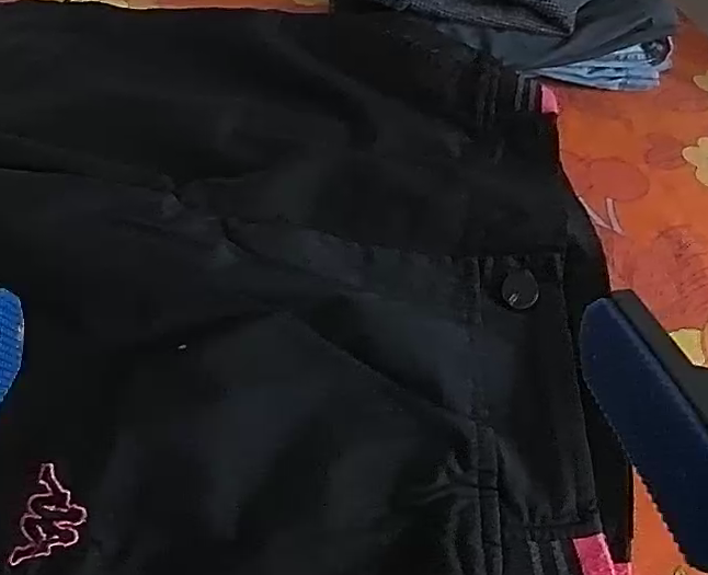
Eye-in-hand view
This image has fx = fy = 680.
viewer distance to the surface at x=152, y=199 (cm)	31
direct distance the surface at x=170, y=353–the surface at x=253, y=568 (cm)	10
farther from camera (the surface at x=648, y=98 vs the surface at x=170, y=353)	surface at x=648, y=98
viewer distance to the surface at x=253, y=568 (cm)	23
